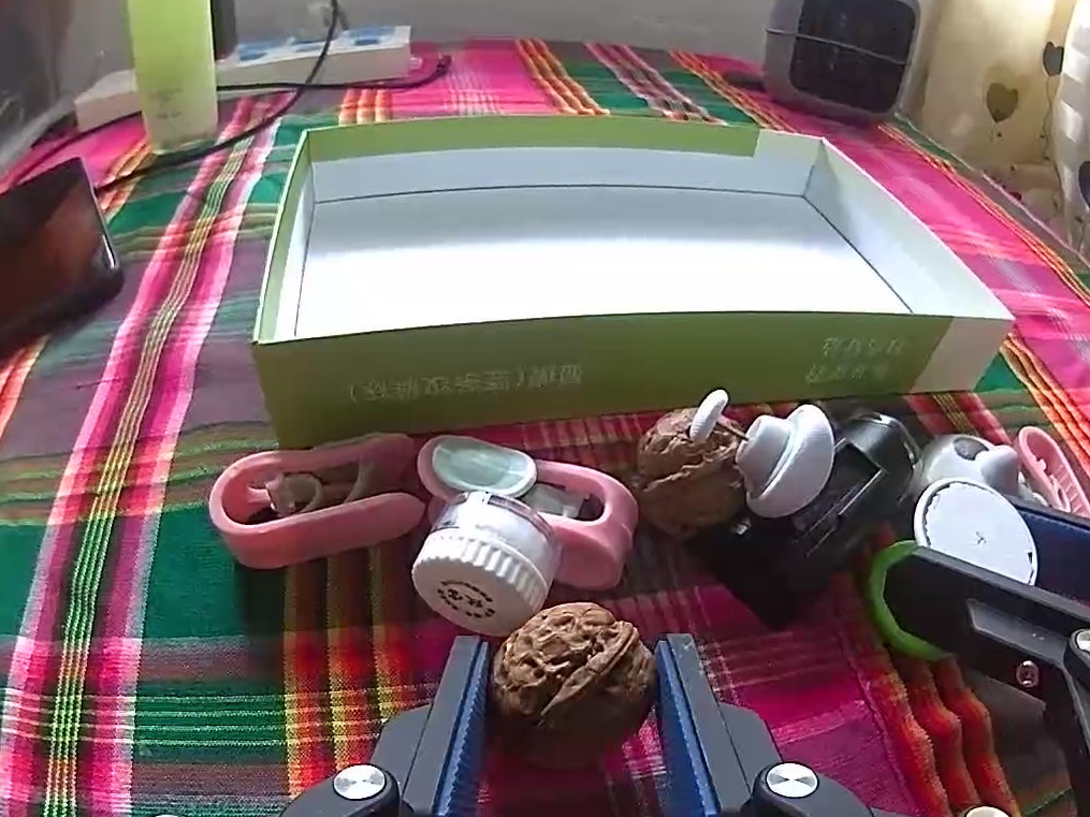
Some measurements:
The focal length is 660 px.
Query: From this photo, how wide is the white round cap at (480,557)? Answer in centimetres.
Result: About 2.5 centimetres, judging by the image.
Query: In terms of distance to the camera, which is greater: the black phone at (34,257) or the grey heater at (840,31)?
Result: The grey heater, I'd say.
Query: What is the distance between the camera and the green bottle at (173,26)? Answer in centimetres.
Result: I'd say 23.9 centimetres.
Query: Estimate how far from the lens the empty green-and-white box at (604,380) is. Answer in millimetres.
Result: Roughly 172 millimetres.
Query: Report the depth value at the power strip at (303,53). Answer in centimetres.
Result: About 35.0 centimetres from the camera.
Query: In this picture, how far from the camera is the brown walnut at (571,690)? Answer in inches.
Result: Approximately 4.1 inches.
